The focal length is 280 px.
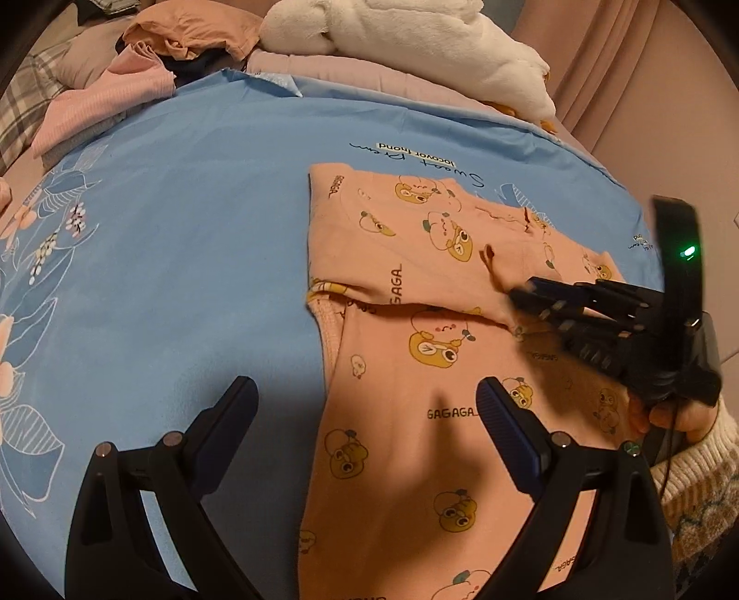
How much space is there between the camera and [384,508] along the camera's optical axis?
104mm

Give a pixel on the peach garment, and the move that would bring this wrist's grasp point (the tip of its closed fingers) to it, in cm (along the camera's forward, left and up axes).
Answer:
(415, 276), offset (3.9, -2.7, 5.0)

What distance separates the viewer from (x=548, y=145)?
390mm

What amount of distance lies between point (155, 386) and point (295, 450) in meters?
0.078

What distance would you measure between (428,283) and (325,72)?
40.5 cm

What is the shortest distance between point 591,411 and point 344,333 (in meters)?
0.204

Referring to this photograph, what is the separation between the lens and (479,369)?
16.2 centimetres

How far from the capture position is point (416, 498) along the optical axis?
0.110 m

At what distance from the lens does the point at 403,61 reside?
1.140ft

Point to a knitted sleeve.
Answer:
(693, 461)

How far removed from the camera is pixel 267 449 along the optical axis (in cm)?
10.9

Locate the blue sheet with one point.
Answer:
(184,230)

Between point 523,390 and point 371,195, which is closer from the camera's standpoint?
point 523,390

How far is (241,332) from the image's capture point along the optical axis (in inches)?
5.43

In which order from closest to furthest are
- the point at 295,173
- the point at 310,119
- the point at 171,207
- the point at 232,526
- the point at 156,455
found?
the point at 156,455 → the point at 232,526 → the point at 171,207 → the point at 295,173 → the point at 310,119

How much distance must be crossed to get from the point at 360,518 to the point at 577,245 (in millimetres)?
386

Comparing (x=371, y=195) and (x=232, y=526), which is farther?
(x=371, y=195)

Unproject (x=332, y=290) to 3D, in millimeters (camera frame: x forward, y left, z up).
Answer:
(157, 21, 7)

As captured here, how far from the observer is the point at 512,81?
1.162 ft

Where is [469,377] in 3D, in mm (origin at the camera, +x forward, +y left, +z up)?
(157, -58, -45)

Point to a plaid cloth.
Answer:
[18, 101]
